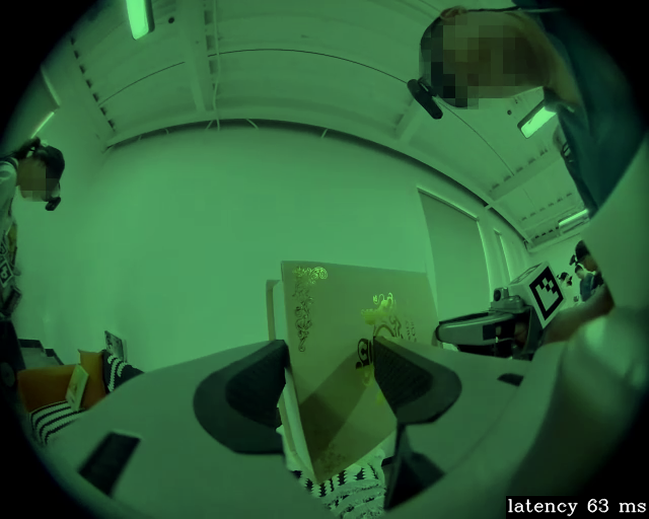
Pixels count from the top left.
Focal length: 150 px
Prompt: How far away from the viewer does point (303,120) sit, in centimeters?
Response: roughly 105.2cm

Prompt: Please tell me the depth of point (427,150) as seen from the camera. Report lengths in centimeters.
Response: roughly 127.4cm

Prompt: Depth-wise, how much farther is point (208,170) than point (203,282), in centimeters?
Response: roughly 19.7cm

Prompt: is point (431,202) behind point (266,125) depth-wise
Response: yep

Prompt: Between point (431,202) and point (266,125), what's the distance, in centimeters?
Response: roughly 195.0cm

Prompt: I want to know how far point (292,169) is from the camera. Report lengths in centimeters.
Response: roughly 103.3cm

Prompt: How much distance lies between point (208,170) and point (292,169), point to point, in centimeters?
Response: roughly 65.4cm

